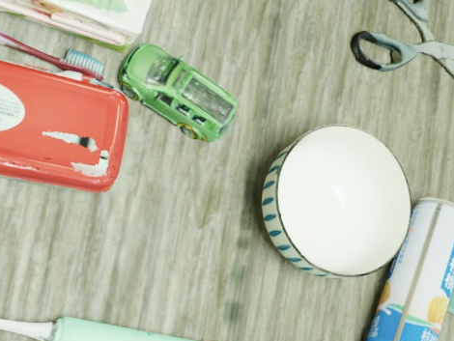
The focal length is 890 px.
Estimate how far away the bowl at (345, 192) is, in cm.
68.2
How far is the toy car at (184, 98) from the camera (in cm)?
66.0
